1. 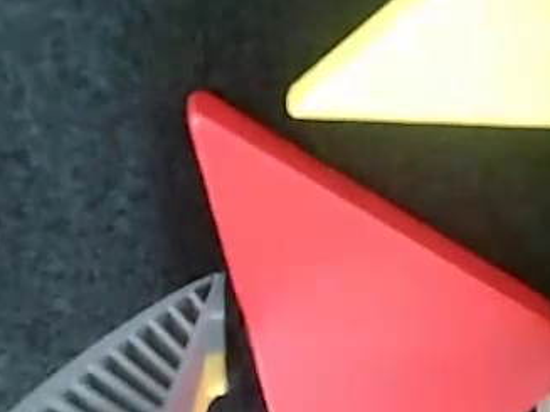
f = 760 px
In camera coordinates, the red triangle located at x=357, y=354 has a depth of 11 cm.
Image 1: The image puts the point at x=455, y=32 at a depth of 8 cm.
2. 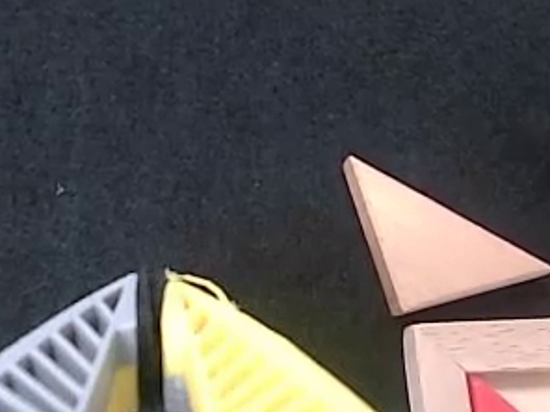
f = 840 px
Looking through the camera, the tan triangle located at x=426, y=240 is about 18 cm away.
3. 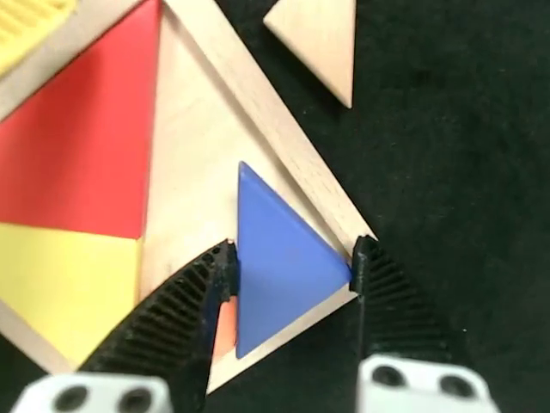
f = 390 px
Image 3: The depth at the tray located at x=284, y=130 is 12 cm.
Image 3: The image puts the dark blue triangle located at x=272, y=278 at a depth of 12 cm.
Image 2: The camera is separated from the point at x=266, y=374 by 11 cm.
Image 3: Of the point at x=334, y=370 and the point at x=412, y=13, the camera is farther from the point at x=334, y=370.
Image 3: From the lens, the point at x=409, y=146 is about 13 cm away.
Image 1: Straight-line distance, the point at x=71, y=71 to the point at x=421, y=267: 5 cm.
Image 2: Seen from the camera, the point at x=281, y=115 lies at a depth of 19 cm.
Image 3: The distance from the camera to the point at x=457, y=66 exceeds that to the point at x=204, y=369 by 3 cm.
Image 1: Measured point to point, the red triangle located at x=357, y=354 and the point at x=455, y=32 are 5 cm apart.
